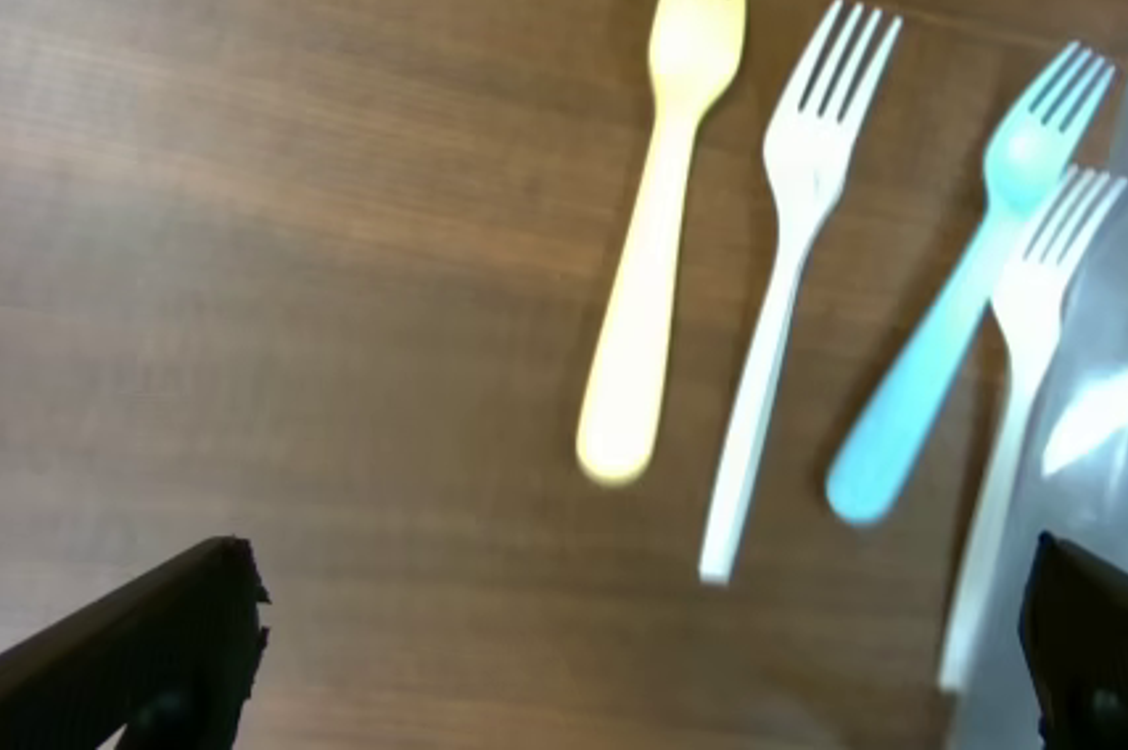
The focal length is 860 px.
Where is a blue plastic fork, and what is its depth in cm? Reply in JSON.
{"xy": [1042, 130], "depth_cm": 26.5}
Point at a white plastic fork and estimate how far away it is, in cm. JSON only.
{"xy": [817, 114], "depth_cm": 25.1}
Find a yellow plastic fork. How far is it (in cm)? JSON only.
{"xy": [701, 9], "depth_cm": 23.6}
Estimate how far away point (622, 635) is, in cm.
24.8
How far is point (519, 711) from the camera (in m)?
0.243
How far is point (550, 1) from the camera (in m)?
0.237
